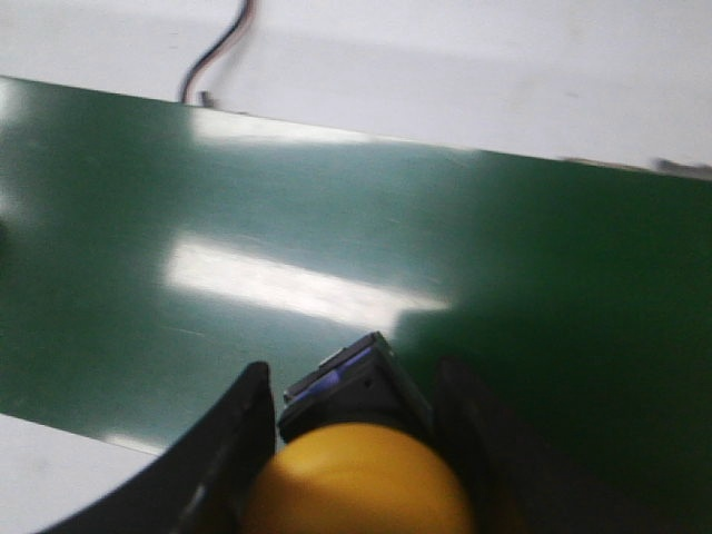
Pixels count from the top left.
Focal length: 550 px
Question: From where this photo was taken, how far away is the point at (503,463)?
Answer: The depth is 7.6 cm.

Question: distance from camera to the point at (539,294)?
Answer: The depth is 20.9 cm.

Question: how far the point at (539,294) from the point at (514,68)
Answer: I'd say 14.3 cm.

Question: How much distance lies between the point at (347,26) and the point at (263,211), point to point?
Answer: roughly 14.3 cm

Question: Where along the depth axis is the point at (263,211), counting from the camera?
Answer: 23.1 cm, roughly.

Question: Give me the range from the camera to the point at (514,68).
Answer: It's about 29.4 cm away.

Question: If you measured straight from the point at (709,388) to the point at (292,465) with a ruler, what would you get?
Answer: ~17.7 cm

